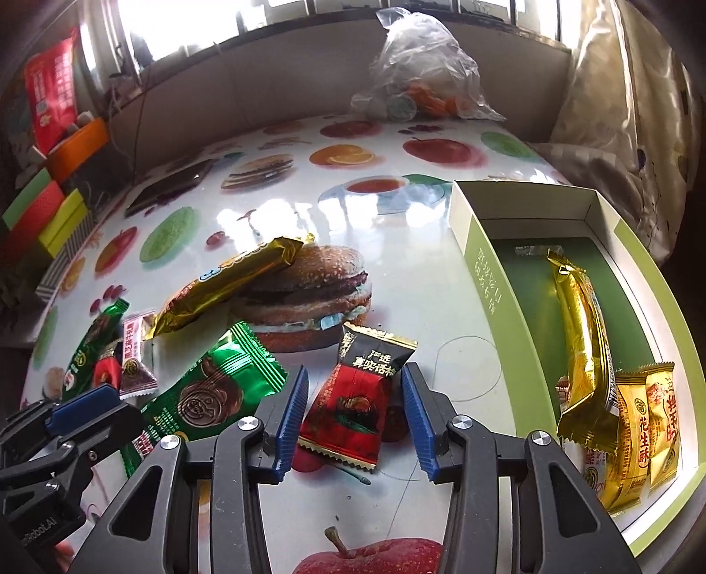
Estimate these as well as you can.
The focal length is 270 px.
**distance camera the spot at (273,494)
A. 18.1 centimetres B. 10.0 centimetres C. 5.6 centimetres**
B.

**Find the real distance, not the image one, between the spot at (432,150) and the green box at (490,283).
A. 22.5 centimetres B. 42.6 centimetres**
A.

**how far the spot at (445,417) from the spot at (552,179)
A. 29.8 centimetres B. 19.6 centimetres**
A.

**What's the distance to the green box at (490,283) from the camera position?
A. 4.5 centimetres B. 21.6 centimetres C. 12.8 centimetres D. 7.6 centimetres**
C.

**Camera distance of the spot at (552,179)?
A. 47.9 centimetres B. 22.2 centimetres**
B.

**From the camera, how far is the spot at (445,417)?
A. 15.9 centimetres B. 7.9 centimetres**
B.

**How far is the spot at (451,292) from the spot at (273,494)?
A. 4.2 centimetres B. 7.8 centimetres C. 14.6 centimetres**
C.

